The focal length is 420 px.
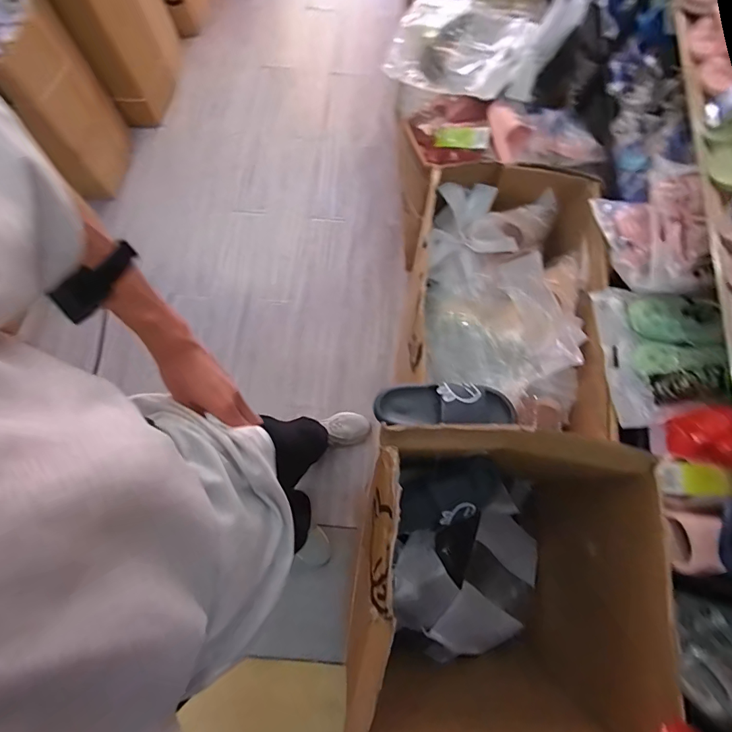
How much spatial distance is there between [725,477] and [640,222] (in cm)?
56.5

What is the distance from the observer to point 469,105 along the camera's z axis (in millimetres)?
1232

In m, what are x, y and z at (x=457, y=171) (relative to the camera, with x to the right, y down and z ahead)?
(0.234, -0.497, 1.086)

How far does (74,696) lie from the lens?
0.194 meters

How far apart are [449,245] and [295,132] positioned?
4.106 feet

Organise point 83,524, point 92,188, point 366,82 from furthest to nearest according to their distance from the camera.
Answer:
1. point 366,82
2. point 92,188
3. point 83,524

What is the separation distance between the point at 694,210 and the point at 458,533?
2.762ft

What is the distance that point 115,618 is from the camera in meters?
0.227

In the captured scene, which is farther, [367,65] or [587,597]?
[367,65]

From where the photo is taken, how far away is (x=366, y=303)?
1.716m

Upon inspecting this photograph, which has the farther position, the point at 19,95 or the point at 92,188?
the point at 92,188

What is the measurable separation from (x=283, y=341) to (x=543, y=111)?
3.789 ft

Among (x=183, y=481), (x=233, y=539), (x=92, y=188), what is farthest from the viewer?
(x=92, y=188)

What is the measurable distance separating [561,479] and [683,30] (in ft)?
3.542

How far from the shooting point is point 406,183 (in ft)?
5.803

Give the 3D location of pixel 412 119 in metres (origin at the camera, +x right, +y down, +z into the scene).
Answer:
(0.145, -0.768, 1.325)

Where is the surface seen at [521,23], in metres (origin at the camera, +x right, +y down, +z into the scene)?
(0.460, -1.015, 1.259)

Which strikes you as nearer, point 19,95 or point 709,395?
point 709,395

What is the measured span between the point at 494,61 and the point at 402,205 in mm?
633

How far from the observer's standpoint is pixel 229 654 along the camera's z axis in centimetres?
46.7

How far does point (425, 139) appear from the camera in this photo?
4.267 ft

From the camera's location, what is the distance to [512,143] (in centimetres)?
120.0

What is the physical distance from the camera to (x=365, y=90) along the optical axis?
6.196 feet
